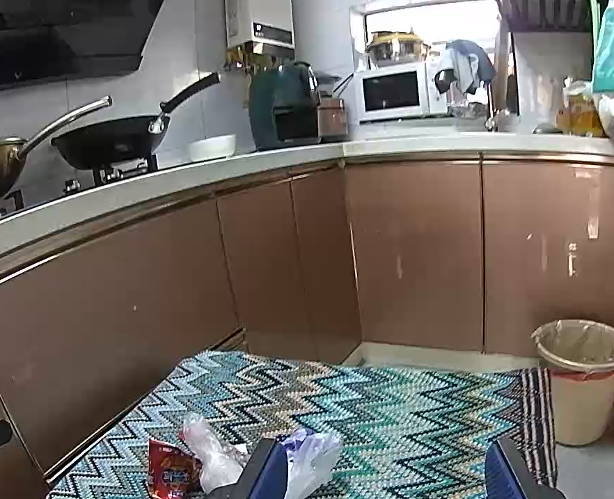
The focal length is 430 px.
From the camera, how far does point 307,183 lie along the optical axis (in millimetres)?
1220

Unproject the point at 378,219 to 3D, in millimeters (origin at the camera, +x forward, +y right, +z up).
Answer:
(1385, 229, 99)

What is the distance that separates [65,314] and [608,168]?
1301mm

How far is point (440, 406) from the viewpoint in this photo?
1.601ft

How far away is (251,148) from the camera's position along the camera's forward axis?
1699 millimetres

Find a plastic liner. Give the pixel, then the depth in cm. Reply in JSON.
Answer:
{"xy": [585, 342], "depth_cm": 98.8}

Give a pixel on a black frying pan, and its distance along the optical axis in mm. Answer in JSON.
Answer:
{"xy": [115, 145], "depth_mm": 980}

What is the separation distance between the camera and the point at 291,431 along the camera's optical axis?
0.496m

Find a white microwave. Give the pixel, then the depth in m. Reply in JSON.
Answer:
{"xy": [393, 92], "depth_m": 1.769}

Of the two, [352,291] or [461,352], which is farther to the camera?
[352,291]

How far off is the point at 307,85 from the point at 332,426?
1278mm

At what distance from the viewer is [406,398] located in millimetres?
518

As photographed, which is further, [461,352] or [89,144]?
[461,352]

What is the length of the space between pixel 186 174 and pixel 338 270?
0.696m

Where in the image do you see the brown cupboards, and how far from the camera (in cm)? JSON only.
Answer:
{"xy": [414, 252], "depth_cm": 134.8}

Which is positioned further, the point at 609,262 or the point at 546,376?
the point at 609,262

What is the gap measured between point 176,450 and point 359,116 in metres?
1.726

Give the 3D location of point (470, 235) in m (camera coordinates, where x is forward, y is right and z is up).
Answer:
(1.237, 0.491, 0.053)

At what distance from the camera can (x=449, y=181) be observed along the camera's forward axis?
4.043ft

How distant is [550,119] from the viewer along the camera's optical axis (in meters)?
1.478

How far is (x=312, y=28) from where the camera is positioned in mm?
1908
